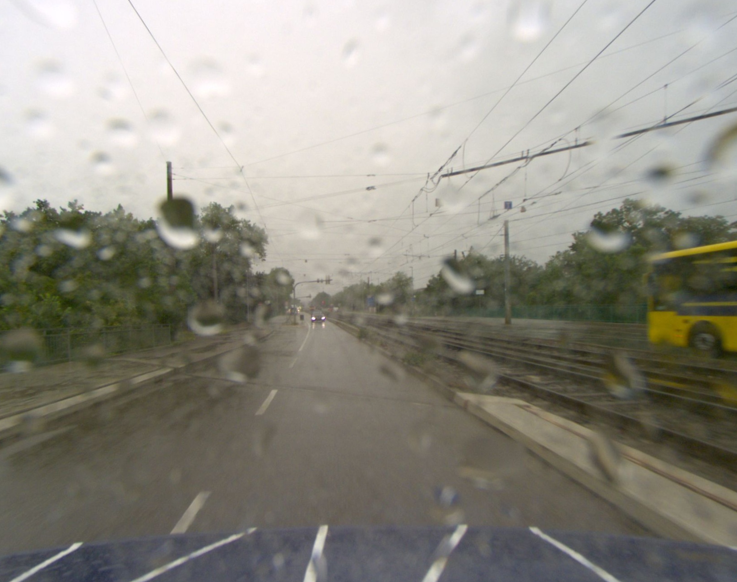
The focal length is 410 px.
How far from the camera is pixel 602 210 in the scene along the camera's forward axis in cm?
5633

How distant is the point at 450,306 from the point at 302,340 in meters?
47.5

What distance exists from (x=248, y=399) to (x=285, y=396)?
790 mm

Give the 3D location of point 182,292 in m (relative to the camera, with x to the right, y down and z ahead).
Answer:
(-12.11, 0.12, 25.27)

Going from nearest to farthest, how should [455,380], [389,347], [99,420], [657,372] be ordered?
[99,420], [455,380], [657,372], [389,347]

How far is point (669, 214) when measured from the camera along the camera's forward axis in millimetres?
55370

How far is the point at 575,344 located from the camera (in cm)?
1652

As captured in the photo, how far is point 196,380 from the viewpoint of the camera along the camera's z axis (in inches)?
423

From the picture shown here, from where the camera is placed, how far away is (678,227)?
189ft

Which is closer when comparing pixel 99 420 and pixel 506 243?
pixel 99 420

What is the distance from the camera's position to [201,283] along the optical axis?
57.5 meters

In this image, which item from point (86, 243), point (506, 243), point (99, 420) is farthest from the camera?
point (506, 243)

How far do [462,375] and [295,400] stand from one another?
4.57 metres

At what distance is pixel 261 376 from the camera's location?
11.3 meters

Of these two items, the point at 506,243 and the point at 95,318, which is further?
the point at 506,243

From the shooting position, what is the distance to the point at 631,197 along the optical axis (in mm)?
54911

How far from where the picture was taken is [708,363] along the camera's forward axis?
36.2 feet

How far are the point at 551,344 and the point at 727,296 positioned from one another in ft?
22.0

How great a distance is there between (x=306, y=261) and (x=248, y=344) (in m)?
31.2

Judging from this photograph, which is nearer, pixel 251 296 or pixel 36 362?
pixel 36 362

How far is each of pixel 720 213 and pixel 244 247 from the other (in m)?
59.6

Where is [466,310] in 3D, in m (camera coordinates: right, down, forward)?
(13.66, 3.03, 61.21)

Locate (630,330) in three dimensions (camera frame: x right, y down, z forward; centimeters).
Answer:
(1474, 237, 2527)
